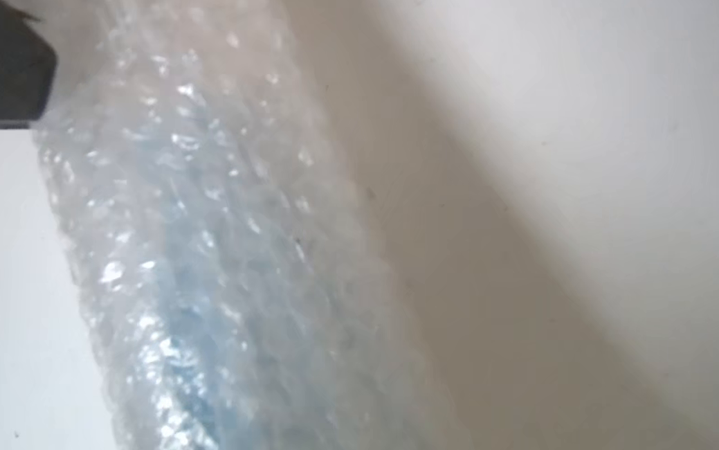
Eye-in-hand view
Query: Report the depth value at the spot at pixel (566,226). Give it in cm. Return JSON.
Result: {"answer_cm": 12.3}
Query: How far does the spot at pixel (587,116) lie from the point of view of this shot? Give it in cm. Return JSON.
Result: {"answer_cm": 12.4}
Query: Give me the range from the camera to the spot at pixel (585,370). Give it in cm. Return JSON.
Result: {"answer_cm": 12.0}
